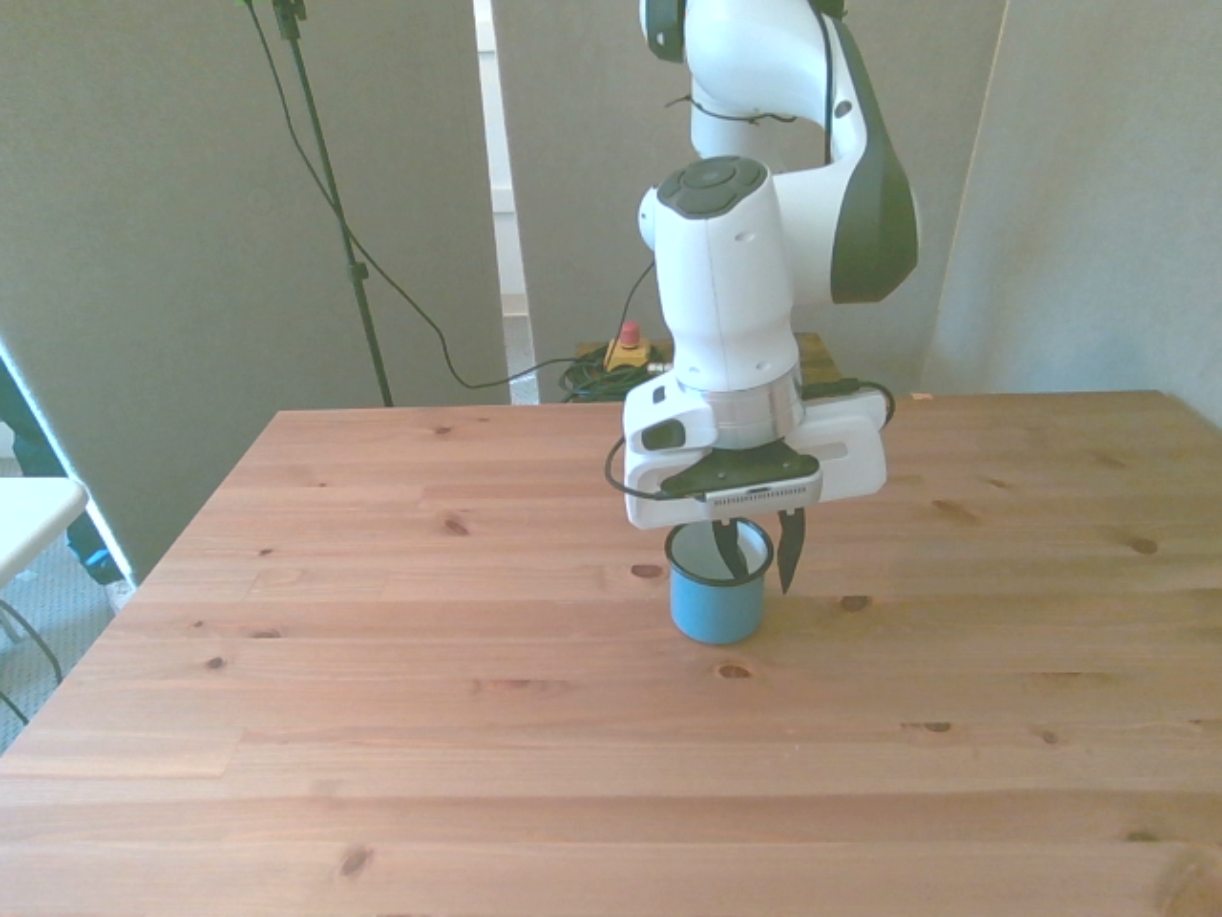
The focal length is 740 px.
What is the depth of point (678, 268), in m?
0.45
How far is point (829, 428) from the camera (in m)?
0.53
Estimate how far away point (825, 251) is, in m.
0.50
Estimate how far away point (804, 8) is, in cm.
59.1
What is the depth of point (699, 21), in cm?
61.7
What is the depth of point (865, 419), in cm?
52.3
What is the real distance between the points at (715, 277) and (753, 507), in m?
0.20
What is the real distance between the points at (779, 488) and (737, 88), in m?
0.35
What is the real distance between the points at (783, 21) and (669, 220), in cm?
26.6
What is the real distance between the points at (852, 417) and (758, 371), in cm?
9.0
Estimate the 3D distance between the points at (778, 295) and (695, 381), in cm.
7.7
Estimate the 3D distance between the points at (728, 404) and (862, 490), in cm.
14.0
